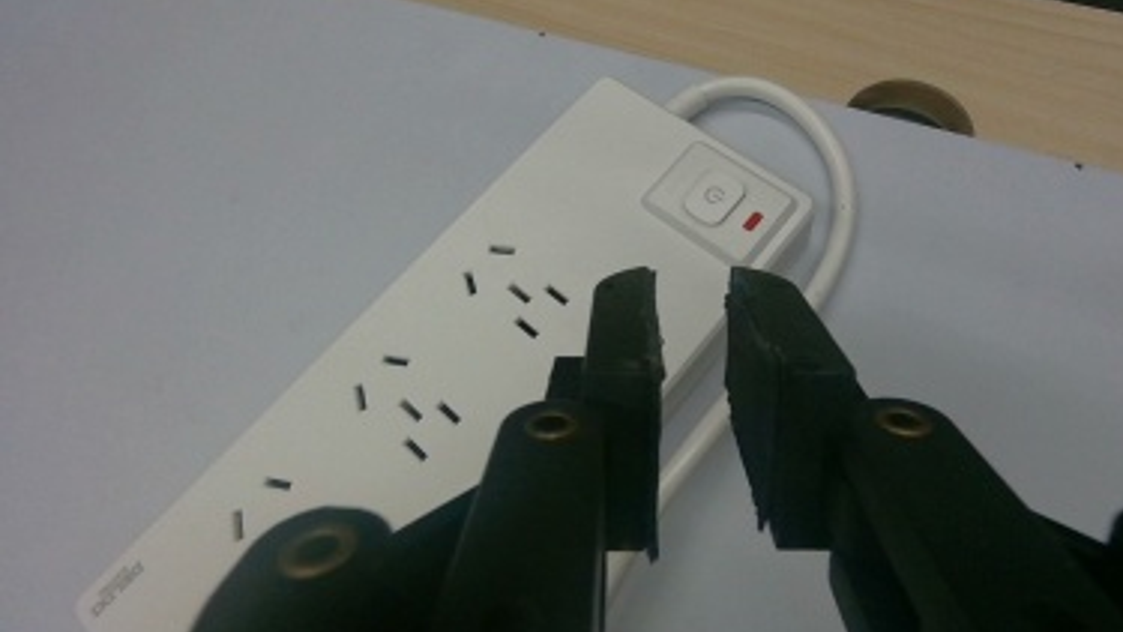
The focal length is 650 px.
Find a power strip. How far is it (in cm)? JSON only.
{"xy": [627, 193], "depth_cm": 19.8}
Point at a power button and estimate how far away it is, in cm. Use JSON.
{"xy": [717, 193], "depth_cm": 19.2}
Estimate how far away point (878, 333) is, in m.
0.196
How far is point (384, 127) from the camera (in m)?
0.252
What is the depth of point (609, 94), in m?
0.213
